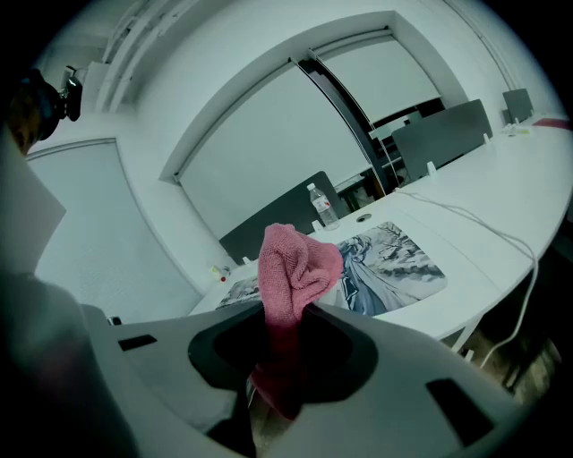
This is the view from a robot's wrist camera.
depth of the cloth at <295, 268>
[centimeters] Just the number.

9.6

Find the distance between the surface at <251, 153> and the camera. [centimeters] Just the number.

79.1

Need depth of the surface at <226, 277> from the camera. [centimeters] Just the number.

88.3

